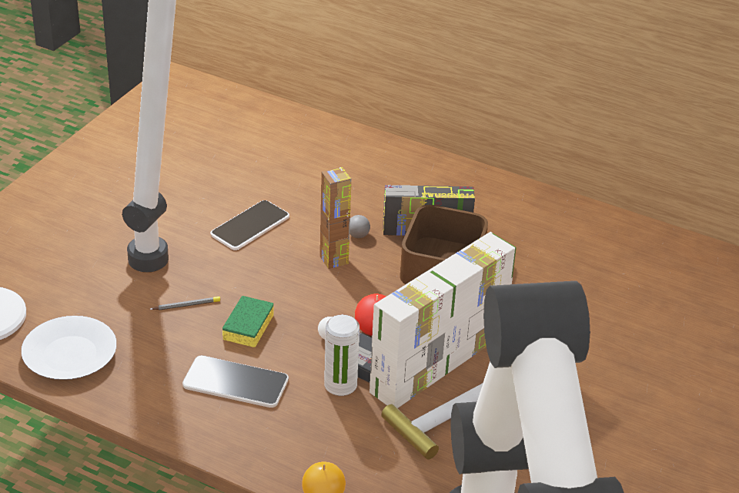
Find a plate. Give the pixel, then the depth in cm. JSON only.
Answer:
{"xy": [68, 347], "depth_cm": 236.2}

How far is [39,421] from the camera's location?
329.9cm

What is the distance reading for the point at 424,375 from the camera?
7.536 feet

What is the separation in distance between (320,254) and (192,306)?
0.858ft

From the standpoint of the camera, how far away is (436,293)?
221.7cm

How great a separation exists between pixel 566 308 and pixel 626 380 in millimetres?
731

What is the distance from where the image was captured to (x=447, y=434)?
2243 millimetres

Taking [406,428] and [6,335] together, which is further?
[6,335]

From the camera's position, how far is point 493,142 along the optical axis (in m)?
2.794

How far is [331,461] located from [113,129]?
1.000m

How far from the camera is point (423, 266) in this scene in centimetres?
248.9

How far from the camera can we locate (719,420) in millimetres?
2288

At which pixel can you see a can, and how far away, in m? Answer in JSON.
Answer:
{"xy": [341, 355], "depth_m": 2.241}

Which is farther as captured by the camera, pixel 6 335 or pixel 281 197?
pixel 281 197

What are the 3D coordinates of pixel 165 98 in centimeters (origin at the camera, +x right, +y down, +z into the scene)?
(-33.1, -24.0, 231.0)

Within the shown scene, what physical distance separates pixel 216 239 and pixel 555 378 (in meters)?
1.094

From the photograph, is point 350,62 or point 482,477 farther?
point 350,62

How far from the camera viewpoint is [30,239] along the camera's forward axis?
2.591m

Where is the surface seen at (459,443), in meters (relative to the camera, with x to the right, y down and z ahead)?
(0.123, 0.270, 1.957)
